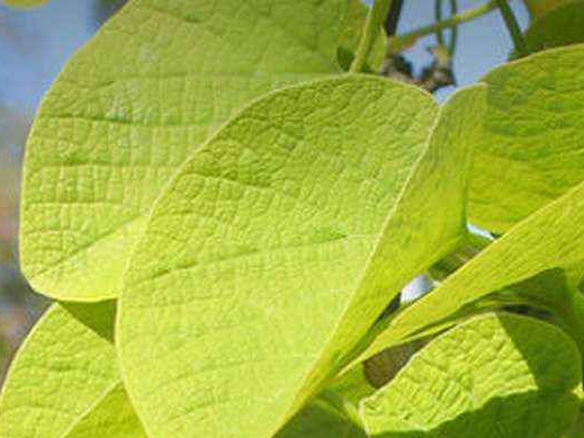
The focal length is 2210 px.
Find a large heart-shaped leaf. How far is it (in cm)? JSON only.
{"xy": [284, 258], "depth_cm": 34.9}
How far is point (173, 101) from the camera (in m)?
0.41
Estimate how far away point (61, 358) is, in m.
0.41
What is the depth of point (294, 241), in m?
0.35
